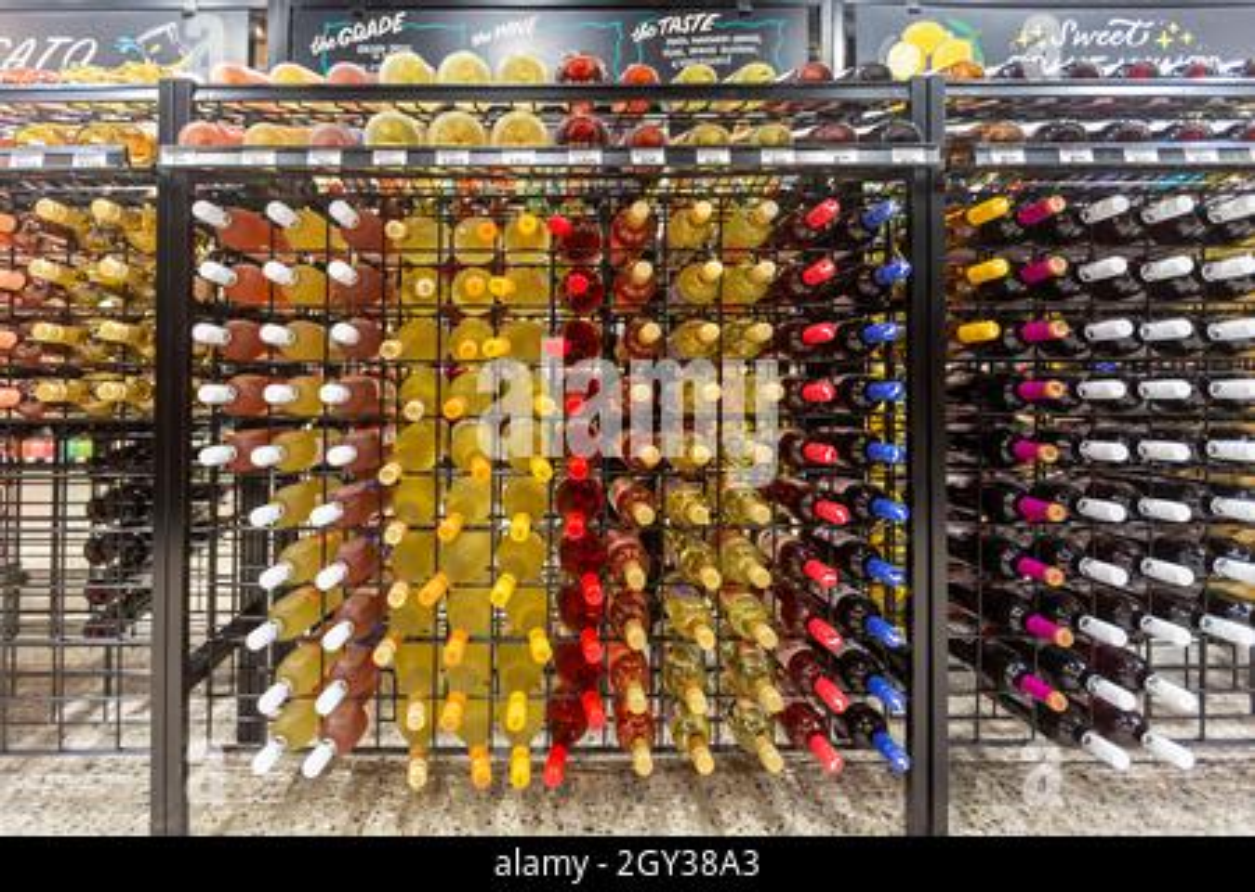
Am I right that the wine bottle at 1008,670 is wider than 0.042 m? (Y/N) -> Y
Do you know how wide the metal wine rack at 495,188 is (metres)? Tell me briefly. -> I'd put it at 1.25 m.
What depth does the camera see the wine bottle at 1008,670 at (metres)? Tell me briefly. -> It's about 1.37 m away.
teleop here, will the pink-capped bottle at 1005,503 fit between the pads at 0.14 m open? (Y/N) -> Y
